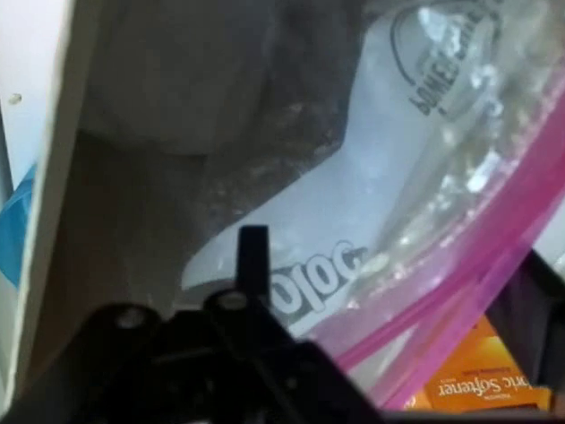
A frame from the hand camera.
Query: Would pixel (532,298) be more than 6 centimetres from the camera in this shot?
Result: yes
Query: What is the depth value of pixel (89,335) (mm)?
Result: It's 111 millimetres away.
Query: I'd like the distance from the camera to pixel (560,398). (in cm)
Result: Pixel (560,398) sits about 11 centimetres away.
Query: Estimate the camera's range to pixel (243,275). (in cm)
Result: The depth is 14 centimetres.
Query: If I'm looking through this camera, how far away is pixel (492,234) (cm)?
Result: About 15 centimetres.
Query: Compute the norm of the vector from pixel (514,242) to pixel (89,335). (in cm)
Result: ~10 centimetres
